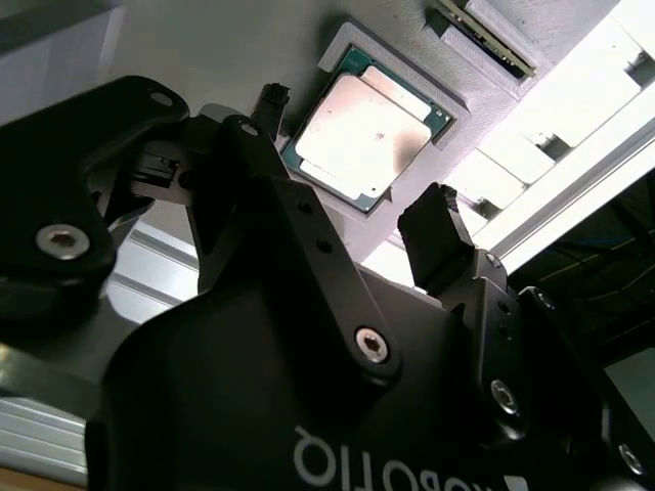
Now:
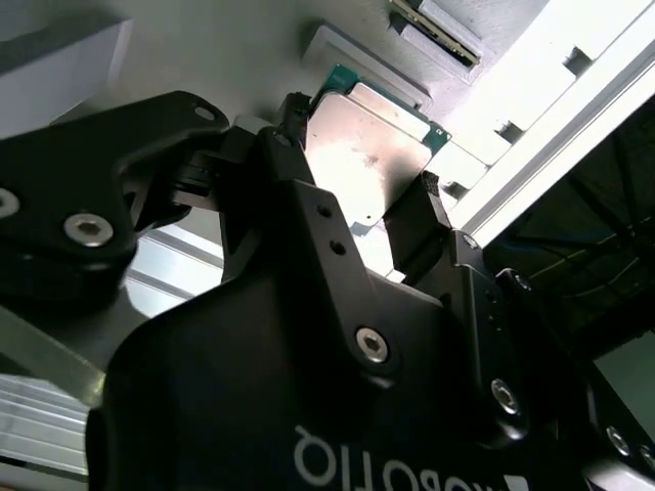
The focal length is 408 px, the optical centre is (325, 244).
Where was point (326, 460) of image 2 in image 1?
on the gripper
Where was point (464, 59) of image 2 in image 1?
[514, 69]
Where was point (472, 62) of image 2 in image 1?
[524, 74]
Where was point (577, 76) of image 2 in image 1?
[642, 87]
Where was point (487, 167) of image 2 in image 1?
[525, 186]
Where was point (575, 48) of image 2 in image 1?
[642, 53]
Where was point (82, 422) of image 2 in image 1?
[77, 425]
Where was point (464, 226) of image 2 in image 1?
[493, 247]
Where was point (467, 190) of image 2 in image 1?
[500, 210]
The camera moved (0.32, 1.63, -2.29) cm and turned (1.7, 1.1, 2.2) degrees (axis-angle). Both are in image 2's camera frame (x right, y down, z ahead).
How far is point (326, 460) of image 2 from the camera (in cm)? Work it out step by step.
Same point in image 1: it moves with the camera, so can't triangulate
Depth ≈ 5.9 cm
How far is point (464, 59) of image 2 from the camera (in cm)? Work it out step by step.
Same point in image 1: (514, 69)
Lens distortion: small
With the camera's turn undone = (514, 69) rotated by (-1.7, -1.1, -2.2) degrees = (496, 78)
Shift in x = 496 − 464 = 32 px
Pixels from centre = 496 − 325 = 171 px
Depth = (focal length × move right − pixels from centre × move ahead) / shift = (408 × 0.32 − 171 × (-2.29)) / 32 = (130.56 − (-391.59)) / 32 = 522.15 / 32 = 16.3 cm
